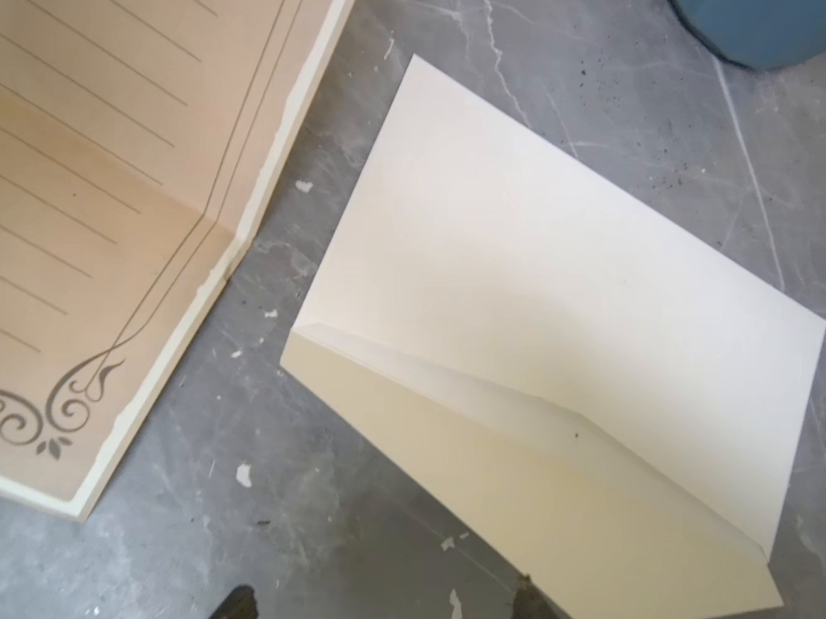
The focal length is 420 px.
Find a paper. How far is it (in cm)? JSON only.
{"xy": [565, 362], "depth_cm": 16.8}
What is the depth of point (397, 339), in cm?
15.2
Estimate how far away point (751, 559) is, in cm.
18.0
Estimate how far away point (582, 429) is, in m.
0.17
